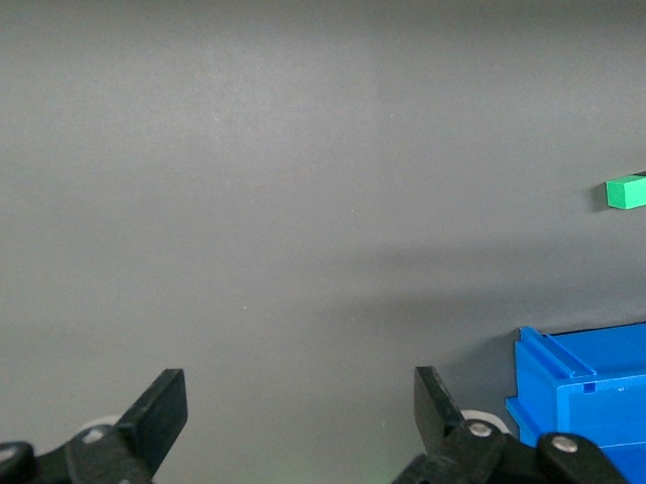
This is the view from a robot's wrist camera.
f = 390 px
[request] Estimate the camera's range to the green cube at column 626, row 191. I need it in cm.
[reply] 50 cm
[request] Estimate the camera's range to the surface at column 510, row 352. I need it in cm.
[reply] 58 cm
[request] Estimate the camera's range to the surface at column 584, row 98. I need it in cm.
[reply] 51 cm
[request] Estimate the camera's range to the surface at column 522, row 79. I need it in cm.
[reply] 51 cm
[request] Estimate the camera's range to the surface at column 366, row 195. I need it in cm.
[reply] 54 cm
